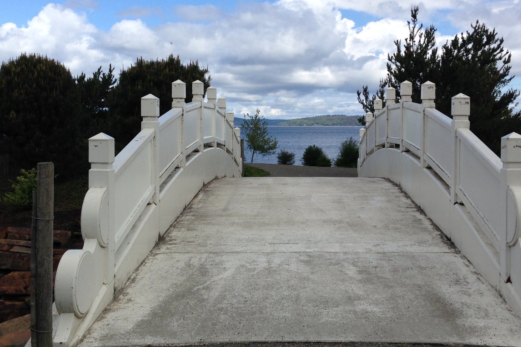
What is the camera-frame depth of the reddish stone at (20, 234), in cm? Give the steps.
Edge pixels: (6, 231), (31, 233)
Physical size across the view: about 35.6 cm
Size in pixels = sqrt((31 - 6)^2 + (233 - 231)^2) = 25 px
Focal length: about 500 px
Depth = focal length * physical size / size in pixels = 500 * 35.6 / 25 = 712.0 cm
